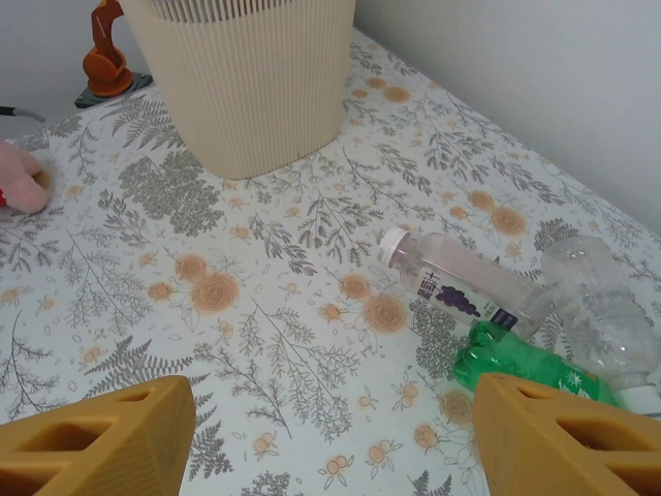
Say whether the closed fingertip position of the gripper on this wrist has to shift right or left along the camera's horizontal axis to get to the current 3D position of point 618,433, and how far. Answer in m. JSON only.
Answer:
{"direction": "right", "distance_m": 0.048}

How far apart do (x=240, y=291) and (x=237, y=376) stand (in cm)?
8.7

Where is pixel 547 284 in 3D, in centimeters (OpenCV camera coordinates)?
(22.9, 4.0, 42.8)

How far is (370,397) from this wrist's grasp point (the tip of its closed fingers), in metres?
0.285

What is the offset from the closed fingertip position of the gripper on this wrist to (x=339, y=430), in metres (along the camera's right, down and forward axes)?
(0.006, 0.121, 0.249)

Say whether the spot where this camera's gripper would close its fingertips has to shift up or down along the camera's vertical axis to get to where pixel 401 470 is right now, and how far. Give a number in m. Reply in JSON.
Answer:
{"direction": "down", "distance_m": 0.146}

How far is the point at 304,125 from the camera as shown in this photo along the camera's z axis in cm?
48.7

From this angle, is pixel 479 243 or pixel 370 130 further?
pixel 370 130

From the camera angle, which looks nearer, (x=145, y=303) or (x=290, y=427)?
(x=290, y=427)

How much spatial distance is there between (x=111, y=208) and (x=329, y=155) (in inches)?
10.73

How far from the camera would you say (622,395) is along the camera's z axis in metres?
0.324

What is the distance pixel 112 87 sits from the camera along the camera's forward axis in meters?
0.644

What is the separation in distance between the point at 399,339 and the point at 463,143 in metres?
0.305

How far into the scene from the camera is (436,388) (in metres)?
0.364

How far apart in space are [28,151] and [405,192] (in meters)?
0.487

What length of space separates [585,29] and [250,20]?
0.398 m

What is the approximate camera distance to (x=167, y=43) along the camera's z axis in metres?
0.364

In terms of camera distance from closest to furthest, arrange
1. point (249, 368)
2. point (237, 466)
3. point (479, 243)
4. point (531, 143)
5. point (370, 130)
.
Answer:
point (237, 466), point (249, 368), point (479, 243), point (370, 130), point (531, 143)

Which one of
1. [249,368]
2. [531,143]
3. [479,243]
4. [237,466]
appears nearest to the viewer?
[237,466]

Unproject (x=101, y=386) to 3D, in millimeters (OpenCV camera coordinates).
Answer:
(-203, 123, 356)

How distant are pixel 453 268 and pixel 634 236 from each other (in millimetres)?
268

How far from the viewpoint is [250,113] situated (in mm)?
428

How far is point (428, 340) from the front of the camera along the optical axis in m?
0.390

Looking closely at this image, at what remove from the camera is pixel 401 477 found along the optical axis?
323mm

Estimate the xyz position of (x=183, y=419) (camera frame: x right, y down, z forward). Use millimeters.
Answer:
(-33, 38, 89)

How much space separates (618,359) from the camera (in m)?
0.337

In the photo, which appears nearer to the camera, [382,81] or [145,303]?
[145,303]
